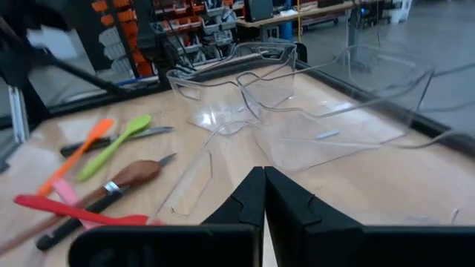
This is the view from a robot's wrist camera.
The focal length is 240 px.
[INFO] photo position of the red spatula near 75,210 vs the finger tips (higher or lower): Lower
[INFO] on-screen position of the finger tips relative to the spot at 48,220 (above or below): Above
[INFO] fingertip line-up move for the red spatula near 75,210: 8.5 in left; 5.4 in down
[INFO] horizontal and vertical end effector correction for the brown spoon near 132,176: 6.6 in left; 4.9 in down
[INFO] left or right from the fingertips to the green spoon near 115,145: Left
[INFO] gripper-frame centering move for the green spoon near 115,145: 9.6 in left; 4.8 in down
